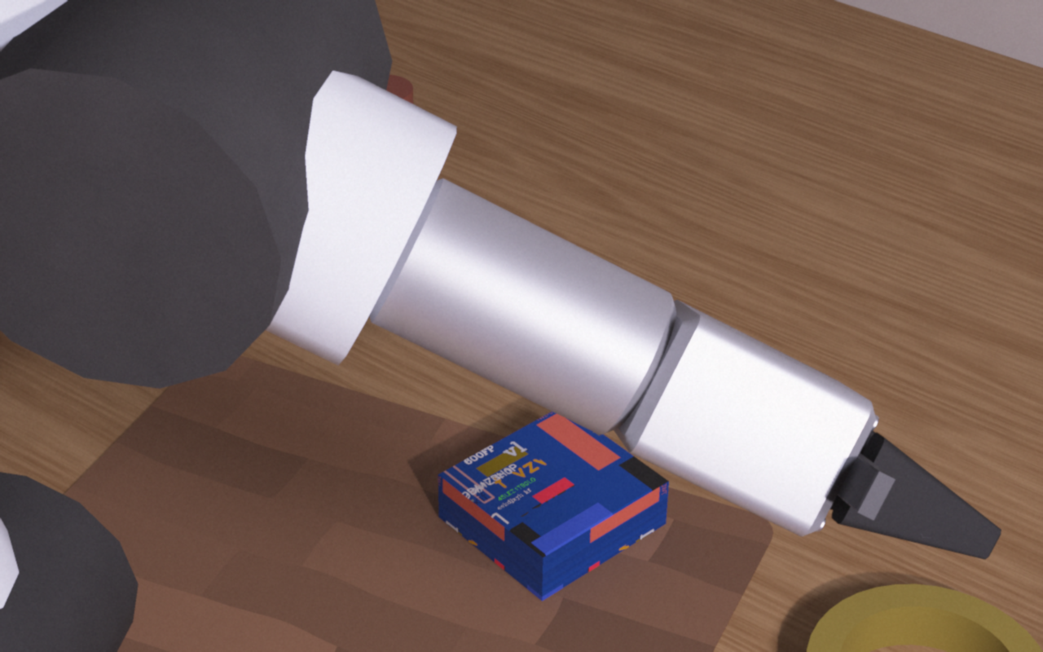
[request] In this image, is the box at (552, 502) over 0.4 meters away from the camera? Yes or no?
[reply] Yes
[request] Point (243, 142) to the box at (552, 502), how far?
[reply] 0.439 meters
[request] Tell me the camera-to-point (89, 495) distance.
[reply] 0.933 meters
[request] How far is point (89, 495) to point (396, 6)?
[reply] 0.528 meters
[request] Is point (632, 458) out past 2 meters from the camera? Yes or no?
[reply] No
